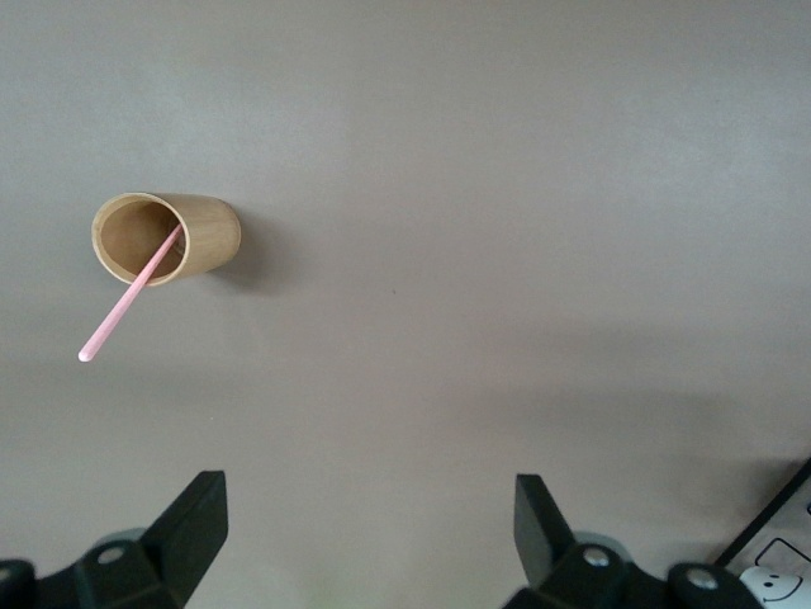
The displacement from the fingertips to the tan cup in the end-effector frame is 24.2 centimetres to the left, 10.3 centimetres up and 30.6 centimetres forward.
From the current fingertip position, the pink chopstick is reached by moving 21.7 centimetres to the left, 0.8 centimetres up and 19.2 centimetres forward.
